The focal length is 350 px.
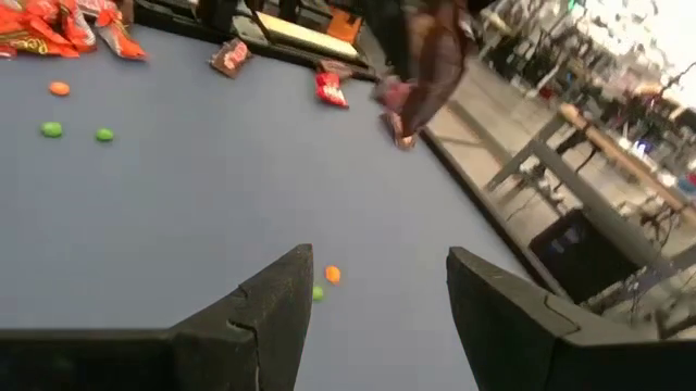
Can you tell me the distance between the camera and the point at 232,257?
305mm

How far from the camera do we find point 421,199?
0.534 m

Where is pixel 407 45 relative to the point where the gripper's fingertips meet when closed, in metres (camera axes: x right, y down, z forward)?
(0.019, -0.097, 0.071)

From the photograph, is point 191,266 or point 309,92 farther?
point 309,92

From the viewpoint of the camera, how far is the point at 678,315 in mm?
2514

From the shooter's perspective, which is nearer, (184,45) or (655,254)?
(184,45)

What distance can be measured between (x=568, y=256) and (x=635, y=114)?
1.384 metres

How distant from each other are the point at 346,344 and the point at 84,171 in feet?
0.865

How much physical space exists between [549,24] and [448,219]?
529.1 centimetres

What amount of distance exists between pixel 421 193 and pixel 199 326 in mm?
506

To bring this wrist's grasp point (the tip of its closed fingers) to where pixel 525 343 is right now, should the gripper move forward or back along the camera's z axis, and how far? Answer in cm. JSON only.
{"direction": "back", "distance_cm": 4.3}

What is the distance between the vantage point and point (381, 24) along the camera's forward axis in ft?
0.622

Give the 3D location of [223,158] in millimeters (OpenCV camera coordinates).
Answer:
(-138, -42, 382)

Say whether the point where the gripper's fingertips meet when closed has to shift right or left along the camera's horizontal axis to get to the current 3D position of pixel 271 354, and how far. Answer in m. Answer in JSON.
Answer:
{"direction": "left", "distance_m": 0.025}

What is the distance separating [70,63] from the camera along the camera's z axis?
362 mm

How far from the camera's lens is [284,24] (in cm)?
70.5

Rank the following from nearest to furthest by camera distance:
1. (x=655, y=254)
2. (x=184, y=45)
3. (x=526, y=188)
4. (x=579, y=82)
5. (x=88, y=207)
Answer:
(x=88, y=207) → (x=184, y=45) → (x=655, y=254) → (x=526, y=188) → (x=579, y=82)

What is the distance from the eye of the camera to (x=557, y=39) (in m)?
4.558

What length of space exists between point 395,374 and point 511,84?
5590 millimetres

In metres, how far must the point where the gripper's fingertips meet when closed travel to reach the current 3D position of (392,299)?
0.273

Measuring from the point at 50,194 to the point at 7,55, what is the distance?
17.4cm

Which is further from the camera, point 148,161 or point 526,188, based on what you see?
point 526,188

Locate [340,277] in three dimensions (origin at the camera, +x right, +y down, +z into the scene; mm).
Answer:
(-10, 80, 350)

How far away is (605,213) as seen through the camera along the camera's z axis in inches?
86.75

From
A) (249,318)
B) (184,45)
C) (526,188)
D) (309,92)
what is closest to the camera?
(249,318)

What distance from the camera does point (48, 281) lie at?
22.5 centimetres

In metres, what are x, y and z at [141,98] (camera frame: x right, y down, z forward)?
(-0.228, -0.108, 0.380)
